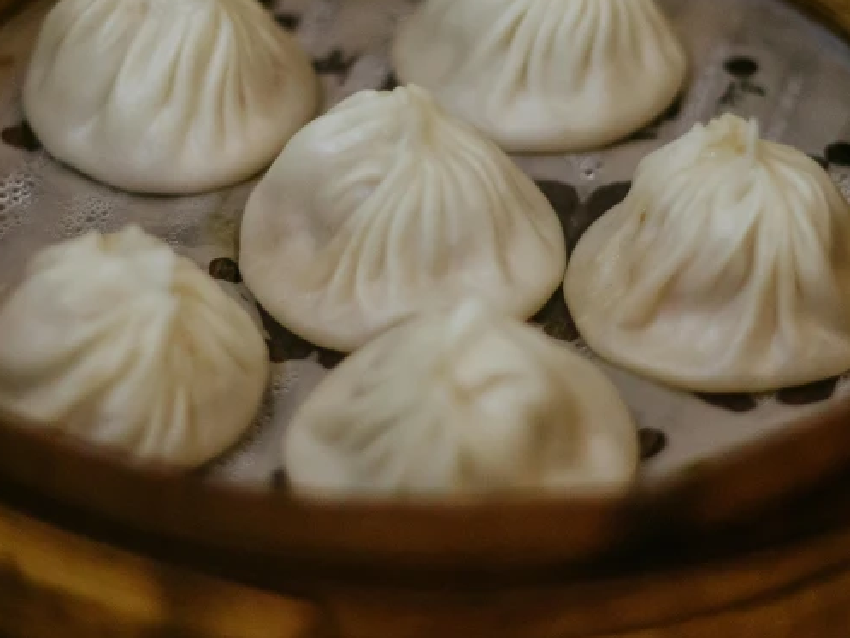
From this vantage point, how far off is the white dumpling located at (x=462, y=414) (cm)? Answer: 31.3 cm
how long is the white dumpling located at (x=462, y=414)
Give it in cm. Answer: 4.8 cm
